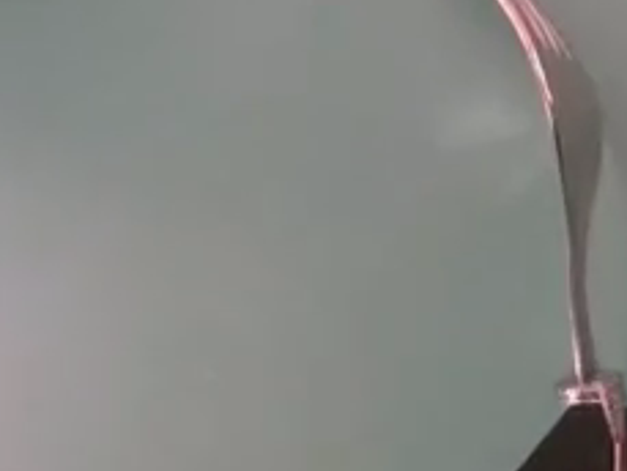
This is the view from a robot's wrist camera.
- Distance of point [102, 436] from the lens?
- 143 millimeters
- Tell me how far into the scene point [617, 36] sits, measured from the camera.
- 118 millimeters
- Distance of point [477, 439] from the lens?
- 123 millimeters
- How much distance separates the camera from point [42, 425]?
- 146 millimeters
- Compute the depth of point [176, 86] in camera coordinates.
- 140 millimeters
